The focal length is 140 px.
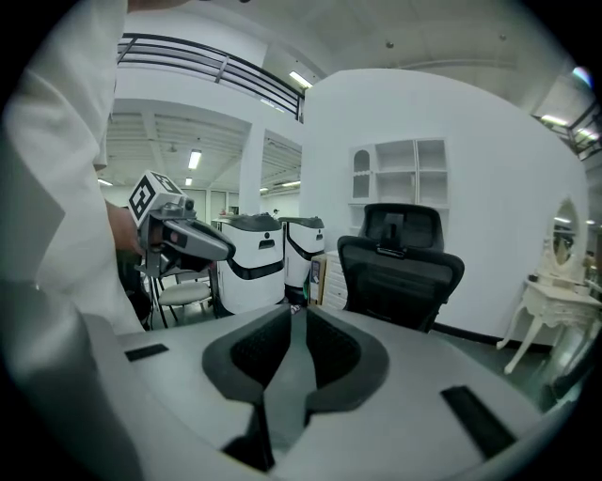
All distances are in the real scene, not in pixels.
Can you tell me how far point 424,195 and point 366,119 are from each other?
1.14 meters

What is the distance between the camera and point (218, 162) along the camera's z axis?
10.674 ft

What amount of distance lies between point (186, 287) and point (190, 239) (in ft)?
4.31

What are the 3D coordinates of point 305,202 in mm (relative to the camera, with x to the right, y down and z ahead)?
(56, -575, 2235)

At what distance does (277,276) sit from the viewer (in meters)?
1.26

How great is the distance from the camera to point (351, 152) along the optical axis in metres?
1.37

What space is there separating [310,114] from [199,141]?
7.085 ft

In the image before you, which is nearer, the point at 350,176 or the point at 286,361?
the point at 286,361

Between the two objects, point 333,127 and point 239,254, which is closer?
point 239,254

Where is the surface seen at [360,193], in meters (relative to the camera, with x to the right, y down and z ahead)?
(0.621, -0.476, 1.394)

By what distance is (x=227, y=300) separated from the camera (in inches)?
41.39

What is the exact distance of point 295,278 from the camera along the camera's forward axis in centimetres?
158.3

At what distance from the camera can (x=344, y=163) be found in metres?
1.64

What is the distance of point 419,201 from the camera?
1.03 metres

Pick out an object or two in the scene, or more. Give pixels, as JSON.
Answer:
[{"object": "chair", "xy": [400, 268]}]

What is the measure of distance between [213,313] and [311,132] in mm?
2863

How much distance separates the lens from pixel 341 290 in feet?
4.04

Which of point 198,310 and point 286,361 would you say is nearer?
point 286,361
